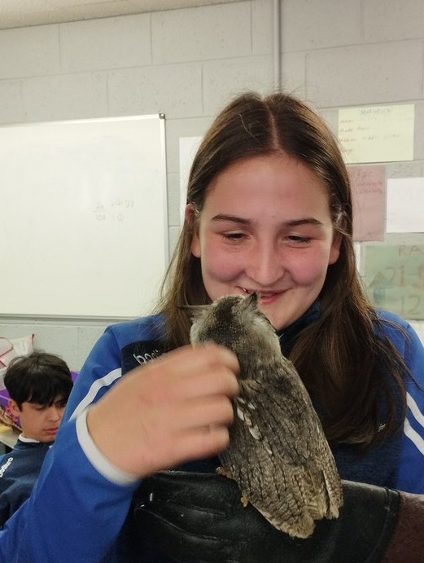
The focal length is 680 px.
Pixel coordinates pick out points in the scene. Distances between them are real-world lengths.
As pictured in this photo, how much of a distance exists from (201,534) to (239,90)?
331 centimetres

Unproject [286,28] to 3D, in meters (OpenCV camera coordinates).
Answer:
(0.40, -1.32, 3.75)

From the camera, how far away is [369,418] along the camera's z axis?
900mm

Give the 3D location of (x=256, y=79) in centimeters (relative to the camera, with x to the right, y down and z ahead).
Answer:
(24, -108, 380)

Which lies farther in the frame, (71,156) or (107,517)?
(71,156)

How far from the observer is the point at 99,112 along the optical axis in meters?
4.12

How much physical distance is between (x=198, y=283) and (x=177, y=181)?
289 cm

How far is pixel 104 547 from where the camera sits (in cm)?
70

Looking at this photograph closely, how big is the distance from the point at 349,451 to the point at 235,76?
3249 millimetres

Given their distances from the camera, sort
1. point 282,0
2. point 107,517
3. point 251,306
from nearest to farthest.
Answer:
point 107,517 < point 251,306 < point 282,0

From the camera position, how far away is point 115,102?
13.4ft

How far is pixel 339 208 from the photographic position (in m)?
1.03

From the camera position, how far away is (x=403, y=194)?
358cm

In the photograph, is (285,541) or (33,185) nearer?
(285,541)

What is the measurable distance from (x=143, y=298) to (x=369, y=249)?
53.6 inches

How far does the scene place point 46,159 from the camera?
424 centimetres

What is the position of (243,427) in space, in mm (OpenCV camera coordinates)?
(37, 169, 774)

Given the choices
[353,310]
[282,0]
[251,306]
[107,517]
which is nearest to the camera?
[107,517]

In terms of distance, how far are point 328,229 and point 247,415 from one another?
327 millimetres

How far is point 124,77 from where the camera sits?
4066 millimetres

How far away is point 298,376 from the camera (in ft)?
2.65

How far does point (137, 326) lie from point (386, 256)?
2785 mm

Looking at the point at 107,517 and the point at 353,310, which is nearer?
the point at 107,517
